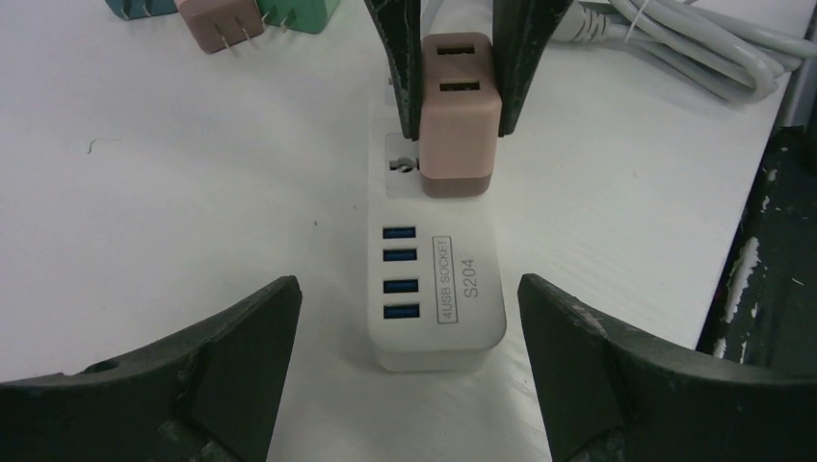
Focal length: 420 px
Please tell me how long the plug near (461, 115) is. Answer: Roughly 0.050 m.
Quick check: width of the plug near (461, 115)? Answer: Roughly 0.024 m.
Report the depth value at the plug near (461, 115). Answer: Roughly 0.128 m.
